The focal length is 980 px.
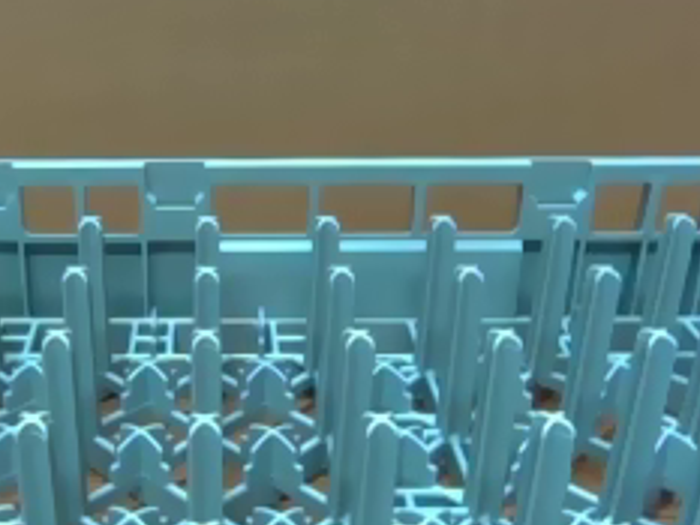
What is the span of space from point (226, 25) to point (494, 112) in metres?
0.168

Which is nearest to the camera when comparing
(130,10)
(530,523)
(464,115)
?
(530,523)

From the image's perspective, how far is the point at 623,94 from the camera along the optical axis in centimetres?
61.4

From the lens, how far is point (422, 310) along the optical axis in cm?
47.3

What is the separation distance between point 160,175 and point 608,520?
0.248 m

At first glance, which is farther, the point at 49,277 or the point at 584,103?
the point at 584,103

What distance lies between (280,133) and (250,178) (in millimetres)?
127

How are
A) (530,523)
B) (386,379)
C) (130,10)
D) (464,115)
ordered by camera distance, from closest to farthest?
(530,523), (386,379), (130,10), (464,115)

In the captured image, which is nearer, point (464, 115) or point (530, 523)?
point (530, 523)

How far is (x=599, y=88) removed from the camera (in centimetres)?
61.0

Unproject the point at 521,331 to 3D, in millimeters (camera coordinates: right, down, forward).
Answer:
(80, 34, 494)

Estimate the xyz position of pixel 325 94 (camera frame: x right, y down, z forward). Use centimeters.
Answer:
(-1.6, -10.0, 58.8)

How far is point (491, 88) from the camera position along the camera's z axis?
601 mm

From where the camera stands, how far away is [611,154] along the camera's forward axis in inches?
24.78

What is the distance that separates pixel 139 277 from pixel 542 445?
0.241 metres

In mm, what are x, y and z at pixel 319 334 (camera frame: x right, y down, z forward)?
(-15, 34, 461)

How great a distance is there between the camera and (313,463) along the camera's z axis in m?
0.408

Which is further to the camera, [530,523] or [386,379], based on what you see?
[386,379]

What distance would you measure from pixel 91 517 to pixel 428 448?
144mm

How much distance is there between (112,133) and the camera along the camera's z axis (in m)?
0.579

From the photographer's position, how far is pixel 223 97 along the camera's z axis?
580 millimetres

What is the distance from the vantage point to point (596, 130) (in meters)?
0.621

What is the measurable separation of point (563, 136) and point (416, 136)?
0.088 meters
